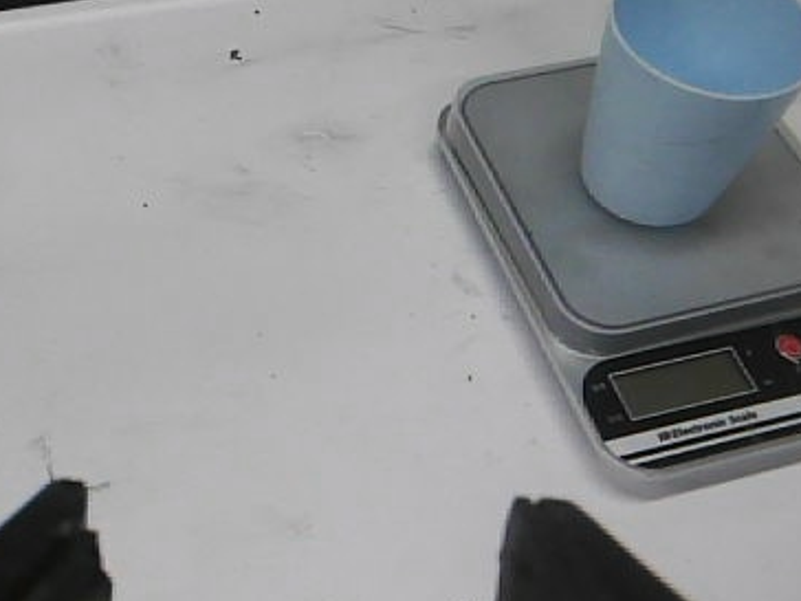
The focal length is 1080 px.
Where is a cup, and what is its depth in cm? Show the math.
Pixel: (709, 47)
Edges: (604, 34), (758, 145)
Apparent span = sqrt((758 - 604)^2 + (145 - 34)^2) = 190 px
Physical span ≈ 7.0 cm
Distance = focal length * physical span / apparent span = 1080 * 7.0 / 190 = 39.8 cm
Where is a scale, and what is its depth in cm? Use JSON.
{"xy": [725, 344], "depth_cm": 42.7}
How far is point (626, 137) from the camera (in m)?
0.403
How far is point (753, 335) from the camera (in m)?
0.430
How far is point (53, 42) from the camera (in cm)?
54.2
